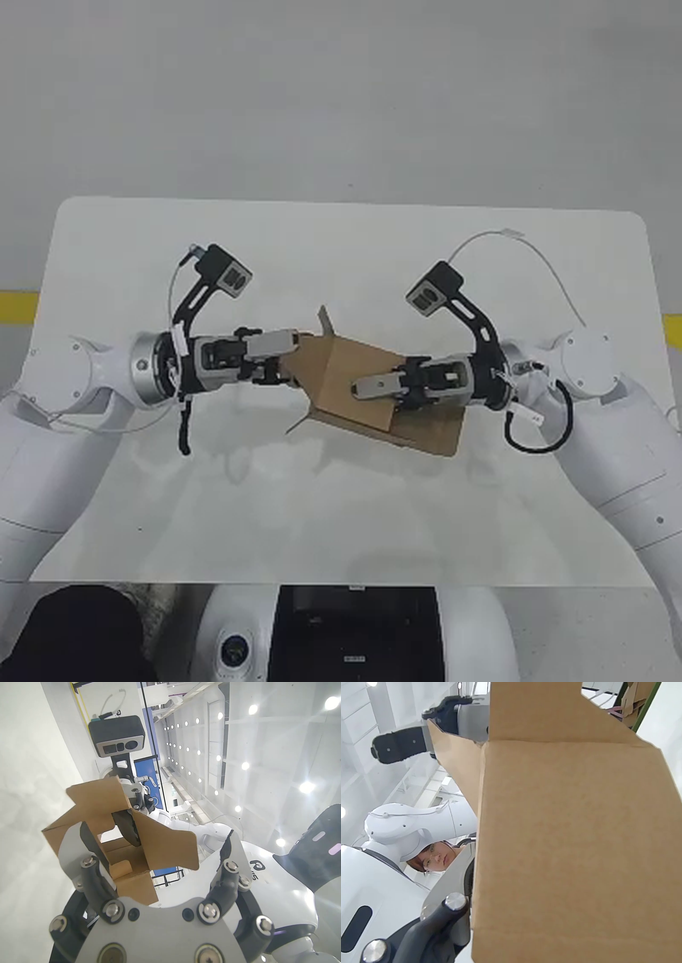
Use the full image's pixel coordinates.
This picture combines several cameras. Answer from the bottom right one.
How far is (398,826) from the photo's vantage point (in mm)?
456

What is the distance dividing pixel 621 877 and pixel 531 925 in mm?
28

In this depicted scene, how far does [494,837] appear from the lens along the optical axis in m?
0.062

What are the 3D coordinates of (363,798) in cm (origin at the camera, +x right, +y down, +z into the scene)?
(-317.5, -54.1, 423.7)

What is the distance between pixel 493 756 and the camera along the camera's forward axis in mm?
72

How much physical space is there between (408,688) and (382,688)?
808mm

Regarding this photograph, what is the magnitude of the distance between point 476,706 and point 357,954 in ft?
1.171

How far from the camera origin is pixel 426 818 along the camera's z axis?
0.479 m

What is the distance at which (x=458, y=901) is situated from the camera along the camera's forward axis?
78 mm

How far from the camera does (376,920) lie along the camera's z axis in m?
0.299

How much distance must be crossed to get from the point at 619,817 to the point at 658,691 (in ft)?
1.709

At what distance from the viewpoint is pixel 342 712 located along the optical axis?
367.6cm

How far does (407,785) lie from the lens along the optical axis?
5.443 m

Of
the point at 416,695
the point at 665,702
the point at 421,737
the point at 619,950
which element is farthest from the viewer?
the point at 416,695

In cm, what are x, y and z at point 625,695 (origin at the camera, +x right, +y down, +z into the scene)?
(44.3, -49.8, 88.5)

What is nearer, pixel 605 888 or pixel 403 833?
pixel 605 888

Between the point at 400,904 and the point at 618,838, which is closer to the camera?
the point at 618,838
